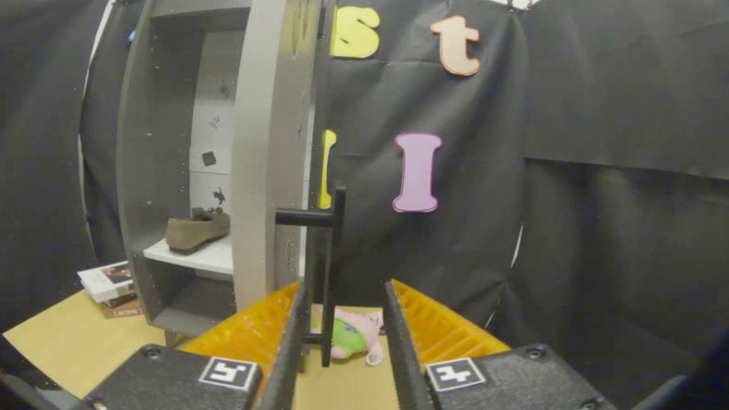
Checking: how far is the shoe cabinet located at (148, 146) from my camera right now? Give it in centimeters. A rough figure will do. Approximately 51 centimeters.
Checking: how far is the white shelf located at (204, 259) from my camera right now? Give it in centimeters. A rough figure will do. Approximately 54 centimeters.
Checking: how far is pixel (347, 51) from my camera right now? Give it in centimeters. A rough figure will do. Approximately 92 centimeters.
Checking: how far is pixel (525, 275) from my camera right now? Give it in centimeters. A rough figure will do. Approximately 100 centimeters.
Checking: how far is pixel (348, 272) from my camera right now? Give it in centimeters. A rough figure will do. Approximately 110 centimeters.
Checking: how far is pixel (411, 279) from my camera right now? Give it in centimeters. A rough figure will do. Approximately 112 centimeters.
